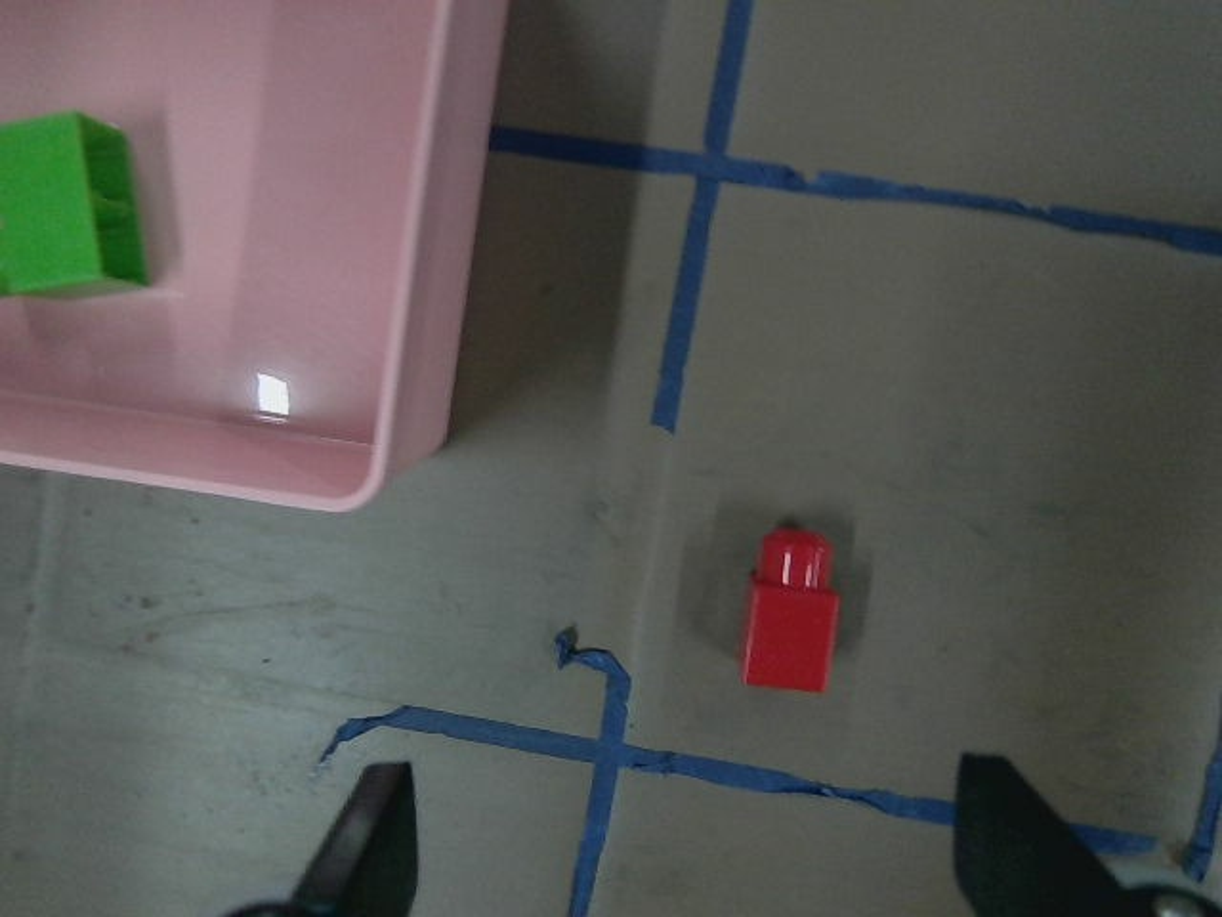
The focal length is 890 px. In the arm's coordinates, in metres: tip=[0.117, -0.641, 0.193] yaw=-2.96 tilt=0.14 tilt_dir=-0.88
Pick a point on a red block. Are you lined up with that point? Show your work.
Red block: at (795, 610)
Spot straight below the gripper: (680, 606)
Offset right in the image ≈ 0.042 m
Offset up in the image ≈ 0.002 m
Image right, in the arm's axes = (cos(yaw), sin(yaw)) = (cos(-2.96), sin(-2.96)) = (-0.984, -0.181)
Image up, in the arm's axes = (-sin(yaw), cos(yaw)) = (0.181, -0.984)
Move = offset right · image right + offset up · image up = 0.042 · (-0.984, -0.181) + 0.002 · (0.181, -0.984) = (-0.041, -0.010) m
Target = tip + move = (0.117, -0.641) + (-0.041, -0.010) = (0.076, -0.651) m
Distance to move = √((-0.041)² + (-0.010)²) = 0.042 m
Lined up (within 0.02 m)? 0.042 ≥ 0.02, so no
